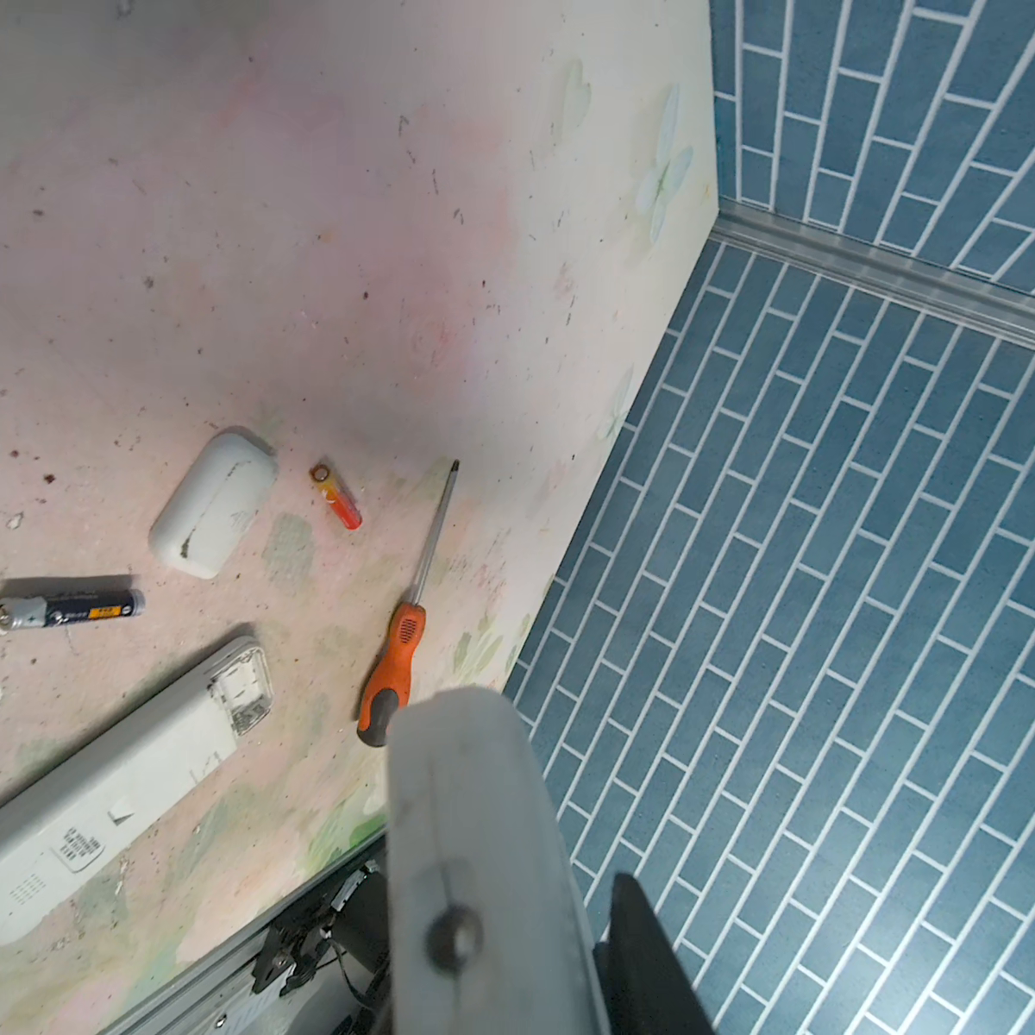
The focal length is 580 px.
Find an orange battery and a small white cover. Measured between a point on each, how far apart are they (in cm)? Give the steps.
Orange battery: pixel (337, 497), depth ~ 28.9 cm
Small white cover: pixel (215, 501), depth ~ 22.6 cm
Offset across the image ~ 2.7 cm
Depth offset = 28.9 - 22.6 = 6.3 cm
Total distance = sqrt(offset across the image**2 + depth offset**2) = sqrt(2.7**2 + 6.3**2) = 6.9 cm
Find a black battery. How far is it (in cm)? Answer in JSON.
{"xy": [72, 606], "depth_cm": 19.6}
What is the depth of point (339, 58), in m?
0.20
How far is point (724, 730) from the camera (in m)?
0.73
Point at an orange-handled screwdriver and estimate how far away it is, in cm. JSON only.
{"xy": [398, 654], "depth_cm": 40.9}
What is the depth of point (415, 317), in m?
0.30
